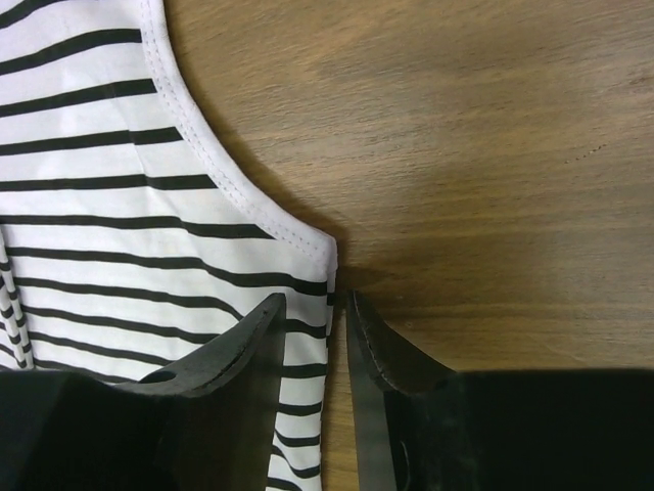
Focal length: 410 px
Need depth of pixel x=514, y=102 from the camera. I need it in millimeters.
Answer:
112mm
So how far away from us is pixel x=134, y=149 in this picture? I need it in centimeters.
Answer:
17.1cm
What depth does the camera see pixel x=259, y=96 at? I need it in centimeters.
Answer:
14.3cm
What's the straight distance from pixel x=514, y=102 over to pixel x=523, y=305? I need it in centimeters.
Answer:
6.2cm
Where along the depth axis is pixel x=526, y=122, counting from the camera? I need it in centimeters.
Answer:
11.3cm
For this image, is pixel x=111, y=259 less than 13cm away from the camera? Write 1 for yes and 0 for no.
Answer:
0
